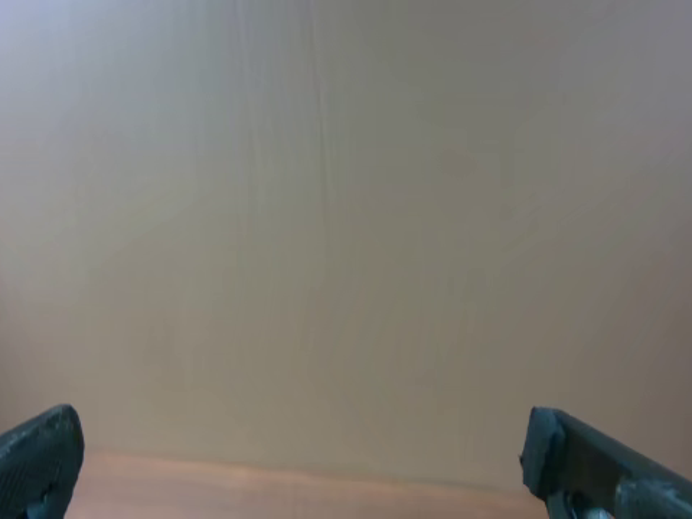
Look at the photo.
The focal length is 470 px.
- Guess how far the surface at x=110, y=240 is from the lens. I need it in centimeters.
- 67.3 centimeters
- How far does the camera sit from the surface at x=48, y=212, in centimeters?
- 69.4 centimeters
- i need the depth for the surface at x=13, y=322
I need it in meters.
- 0.767 meters
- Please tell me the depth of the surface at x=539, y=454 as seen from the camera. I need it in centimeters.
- 9.6 centimeters
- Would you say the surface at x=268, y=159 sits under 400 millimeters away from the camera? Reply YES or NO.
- NO
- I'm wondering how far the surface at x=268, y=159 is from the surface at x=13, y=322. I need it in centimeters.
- 56.6 centimeters
